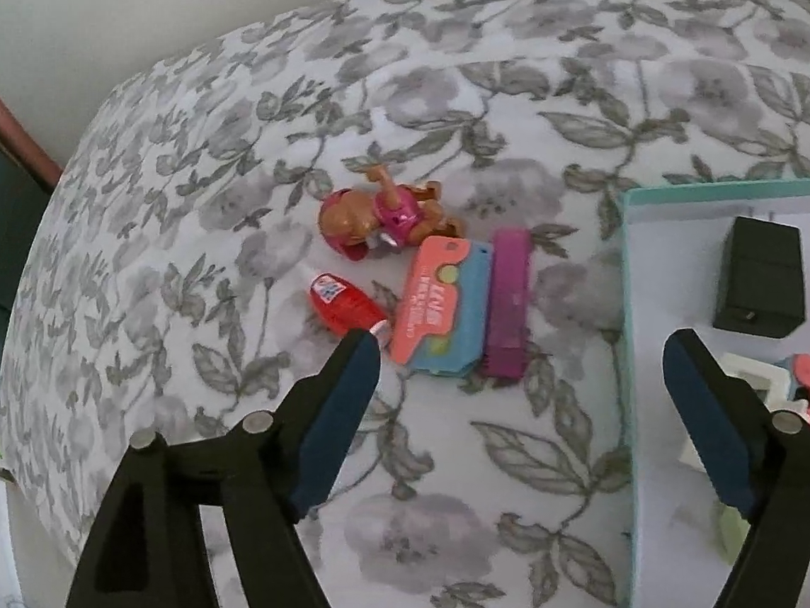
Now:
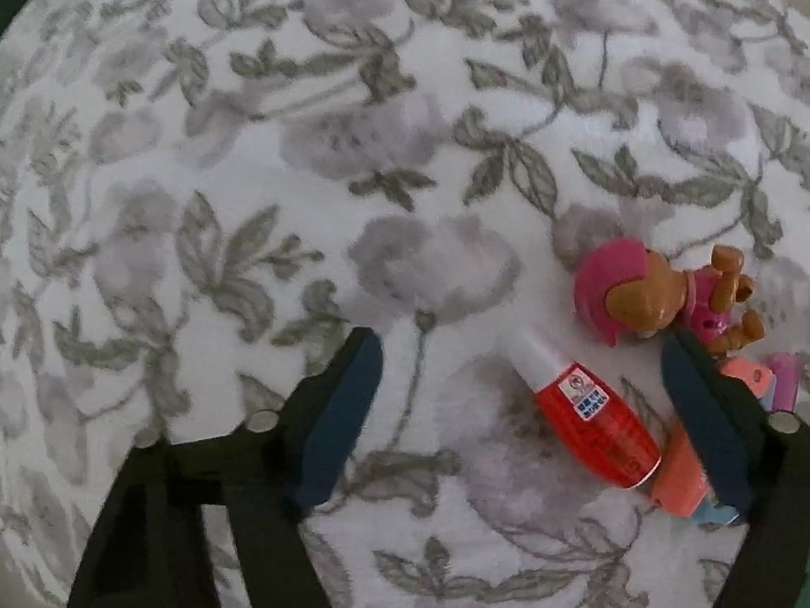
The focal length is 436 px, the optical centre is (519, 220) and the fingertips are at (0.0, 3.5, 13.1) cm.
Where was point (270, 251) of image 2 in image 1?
[202, 276]
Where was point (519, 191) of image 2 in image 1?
[311, 195]
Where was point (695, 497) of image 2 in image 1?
[409, 346]
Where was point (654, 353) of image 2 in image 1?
[403, 261]
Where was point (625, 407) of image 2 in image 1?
[359, 293]
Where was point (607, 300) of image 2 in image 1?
[322, 227]
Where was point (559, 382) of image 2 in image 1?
[313, 285]
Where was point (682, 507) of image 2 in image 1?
[400, 355]
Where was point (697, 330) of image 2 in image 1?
[392, 229]
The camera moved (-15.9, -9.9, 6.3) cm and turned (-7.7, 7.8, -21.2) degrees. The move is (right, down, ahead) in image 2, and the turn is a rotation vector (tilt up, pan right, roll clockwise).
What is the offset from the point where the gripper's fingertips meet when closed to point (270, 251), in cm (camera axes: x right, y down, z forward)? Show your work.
Same point in image 1: (202, 276)
Lens distortion: too large to triangulate
Depth by eye ≈ 16.3 cm
Right of the camera ≈ -10.6 cm
Down from the camera ≈ 1.3 cm
From the fingertips = (right, down, depth) - fingertips = (-10.6, 1.3, 16.3) - (0.0, 3.5, 13.1) = (-10.6, -2.2, 3.2) cm
Between the fingers? no
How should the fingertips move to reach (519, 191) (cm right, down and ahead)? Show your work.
Same point in image 1: (311, 195)
Lens distortion: too large to triangulate
Depth by eye ≈ 18.9 cm
Right of the camera = (x - centre x) · depth / focal length = (519 - 519) · 18.9 / 436 = 0.0 cm
Down from the camera = (y - centre y) · depth / focal length = (191 - 220) · 18.9 / 436 = -1.3 cm
From the fingertips = (right, down, depth) - fingertips = (0.0, -1.3, 18.9) - (0.0, 3.5, 13.1) = (0.0, -4.8, 5.8) cm
Between the fingers? no
